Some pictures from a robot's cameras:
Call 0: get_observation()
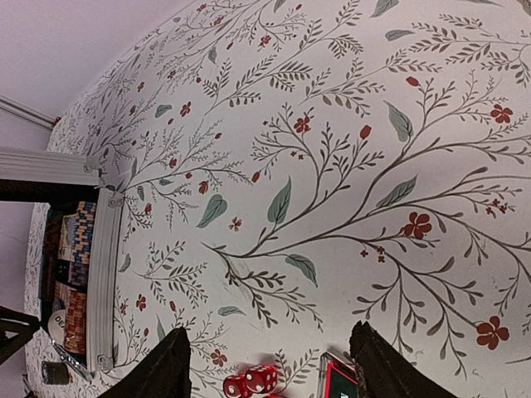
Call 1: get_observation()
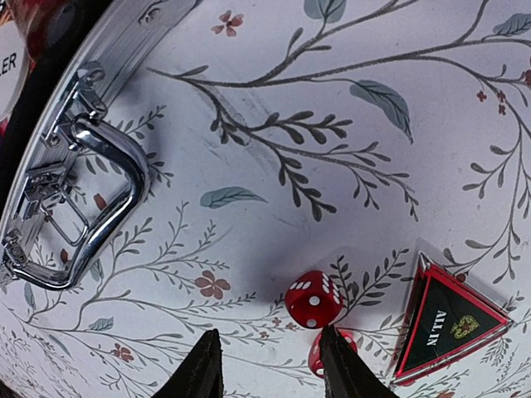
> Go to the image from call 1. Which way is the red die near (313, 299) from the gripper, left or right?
Right.
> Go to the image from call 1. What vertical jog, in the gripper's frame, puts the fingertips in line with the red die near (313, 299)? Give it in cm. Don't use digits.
Up: two centimetres.
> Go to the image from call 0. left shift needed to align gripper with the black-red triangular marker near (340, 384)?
No.
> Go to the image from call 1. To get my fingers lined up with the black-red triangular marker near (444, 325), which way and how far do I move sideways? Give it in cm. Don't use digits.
Right: seven centimetres.
